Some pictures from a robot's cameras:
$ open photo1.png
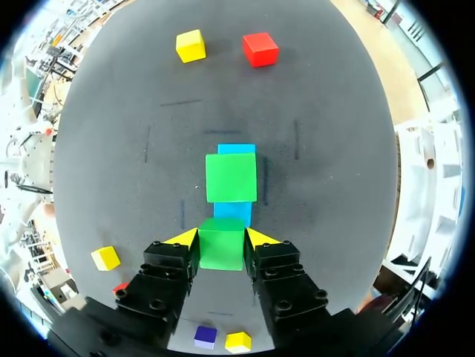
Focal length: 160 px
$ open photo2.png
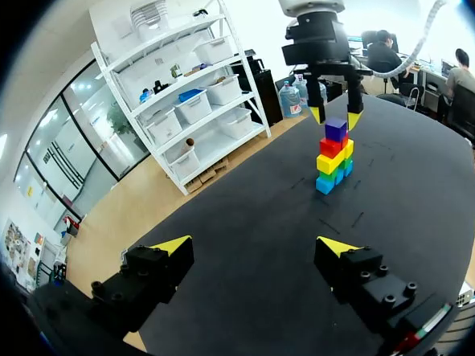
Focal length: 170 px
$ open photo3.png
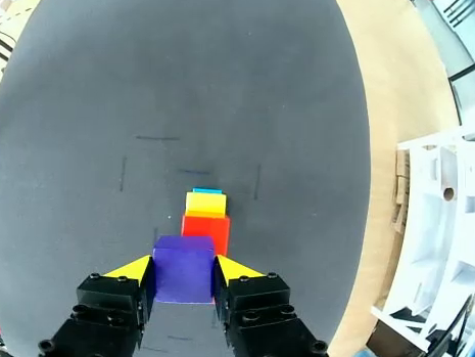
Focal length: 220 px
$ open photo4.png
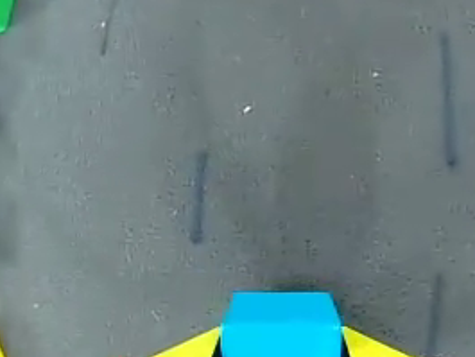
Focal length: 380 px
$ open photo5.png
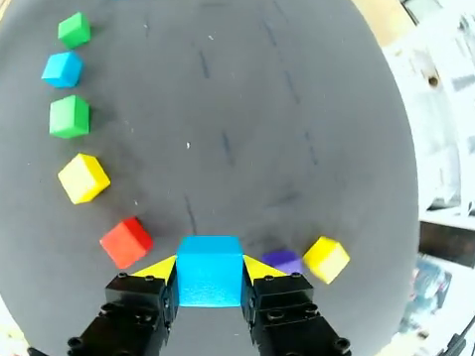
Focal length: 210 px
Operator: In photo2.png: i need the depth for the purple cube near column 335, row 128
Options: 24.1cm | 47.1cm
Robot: 24.1cm
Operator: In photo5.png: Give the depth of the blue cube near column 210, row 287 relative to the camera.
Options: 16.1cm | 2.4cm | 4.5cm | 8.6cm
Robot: 8.6cm
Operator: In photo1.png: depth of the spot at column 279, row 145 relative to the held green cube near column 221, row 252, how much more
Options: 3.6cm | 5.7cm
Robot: 5.7cm
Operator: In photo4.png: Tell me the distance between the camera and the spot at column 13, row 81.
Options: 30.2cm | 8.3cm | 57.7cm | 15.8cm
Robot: 15.8cm
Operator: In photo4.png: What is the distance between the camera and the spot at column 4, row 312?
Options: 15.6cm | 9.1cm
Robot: 15.6cm
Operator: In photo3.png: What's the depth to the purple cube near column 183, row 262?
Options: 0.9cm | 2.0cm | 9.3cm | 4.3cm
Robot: 9.3cm
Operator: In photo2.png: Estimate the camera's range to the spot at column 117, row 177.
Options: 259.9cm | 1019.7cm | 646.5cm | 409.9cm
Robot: 259.9cm
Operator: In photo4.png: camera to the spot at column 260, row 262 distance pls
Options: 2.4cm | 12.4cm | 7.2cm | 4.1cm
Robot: 12.4cm
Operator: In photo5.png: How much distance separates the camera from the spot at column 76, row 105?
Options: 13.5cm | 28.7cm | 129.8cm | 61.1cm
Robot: 13.5cm
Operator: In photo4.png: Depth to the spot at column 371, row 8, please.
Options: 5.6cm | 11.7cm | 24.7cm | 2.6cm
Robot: 11.7cm
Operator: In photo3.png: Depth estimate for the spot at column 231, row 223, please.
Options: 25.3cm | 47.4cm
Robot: 25.3cm
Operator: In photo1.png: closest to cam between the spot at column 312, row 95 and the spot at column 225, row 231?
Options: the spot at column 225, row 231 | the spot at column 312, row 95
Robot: the spot at column 225, row 231
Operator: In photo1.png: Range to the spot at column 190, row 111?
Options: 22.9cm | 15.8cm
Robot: 15.8cm
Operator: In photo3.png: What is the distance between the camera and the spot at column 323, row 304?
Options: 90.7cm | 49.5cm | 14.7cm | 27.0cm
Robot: 27.0cm
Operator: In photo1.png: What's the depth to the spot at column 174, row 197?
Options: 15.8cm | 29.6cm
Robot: 15.8cm
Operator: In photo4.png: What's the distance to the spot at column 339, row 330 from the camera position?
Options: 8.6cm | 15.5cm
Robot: 8.6cm
